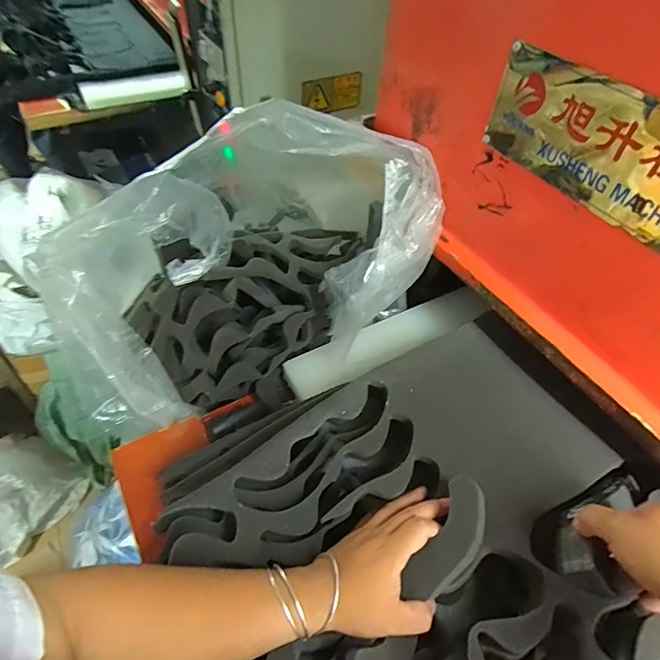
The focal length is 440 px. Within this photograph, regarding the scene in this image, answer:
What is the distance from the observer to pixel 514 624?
358 mm

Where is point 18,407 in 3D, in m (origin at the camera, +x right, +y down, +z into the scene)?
(-0.956, 0.238, 1.339)

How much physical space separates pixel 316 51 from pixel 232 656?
1014mm

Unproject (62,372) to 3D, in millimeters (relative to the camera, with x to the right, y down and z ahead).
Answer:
(-685, 109, 1118)

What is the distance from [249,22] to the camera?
0.794m

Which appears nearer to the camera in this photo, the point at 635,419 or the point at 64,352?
the point at 635,419

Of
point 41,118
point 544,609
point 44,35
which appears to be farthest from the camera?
point 44,35

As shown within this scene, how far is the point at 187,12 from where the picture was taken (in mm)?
1041

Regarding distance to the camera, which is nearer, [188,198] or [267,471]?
[267,471]

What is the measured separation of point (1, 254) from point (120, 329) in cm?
79.4

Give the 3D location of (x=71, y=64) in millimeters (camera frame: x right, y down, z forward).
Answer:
(-621, -639, 1048)

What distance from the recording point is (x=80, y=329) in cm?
48.3

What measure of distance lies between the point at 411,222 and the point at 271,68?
1.952ft

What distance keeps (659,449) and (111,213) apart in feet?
2.028

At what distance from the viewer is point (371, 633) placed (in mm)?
374

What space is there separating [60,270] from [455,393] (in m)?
0.454

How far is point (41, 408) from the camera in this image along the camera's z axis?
3.751ft

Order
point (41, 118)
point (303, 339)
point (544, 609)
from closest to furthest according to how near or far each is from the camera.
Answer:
point (544, 609) → point (303, 339) → point (41, 118)

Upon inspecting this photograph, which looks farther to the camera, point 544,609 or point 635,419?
point 635,419

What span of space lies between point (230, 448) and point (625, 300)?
1.466ft

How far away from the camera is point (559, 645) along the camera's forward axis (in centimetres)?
36.3

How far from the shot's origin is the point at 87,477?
1337mm

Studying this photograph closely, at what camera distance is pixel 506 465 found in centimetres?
46.6
